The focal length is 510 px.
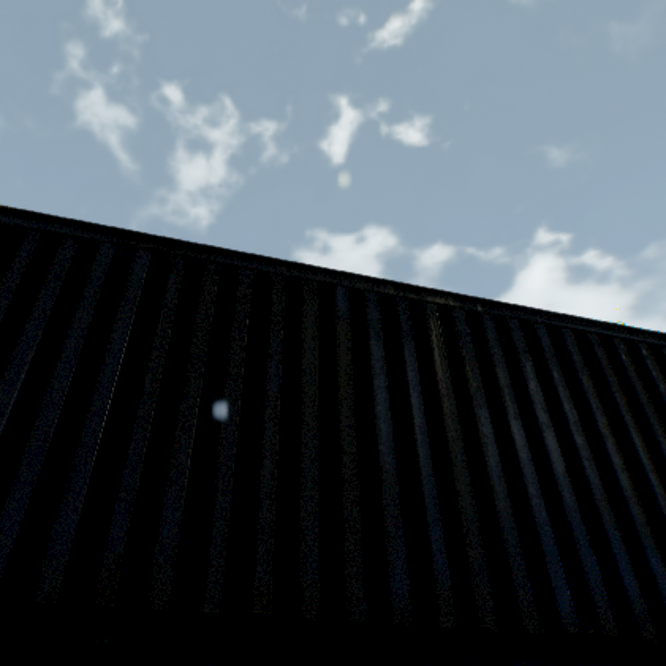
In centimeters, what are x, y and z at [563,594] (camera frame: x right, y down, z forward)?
(155, 175, 382)

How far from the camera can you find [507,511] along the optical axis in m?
4.01

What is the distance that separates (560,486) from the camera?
14.1 feet

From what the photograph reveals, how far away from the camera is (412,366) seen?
4453 mm

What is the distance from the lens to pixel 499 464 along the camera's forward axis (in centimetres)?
421

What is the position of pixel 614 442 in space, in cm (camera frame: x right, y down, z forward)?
(241, 91, 472)

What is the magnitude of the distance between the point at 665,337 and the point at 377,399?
11.8 feet

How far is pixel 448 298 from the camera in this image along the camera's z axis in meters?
5.04

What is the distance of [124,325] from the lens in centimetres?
377

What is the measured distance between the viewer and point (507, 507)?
13.2ft

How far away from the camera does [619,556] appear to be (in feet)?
13.5

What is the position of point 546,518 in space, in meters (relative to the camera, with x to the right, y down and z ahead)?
(1.57, 1.34, 4.09)

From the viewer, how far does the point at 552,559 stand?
3.93 m
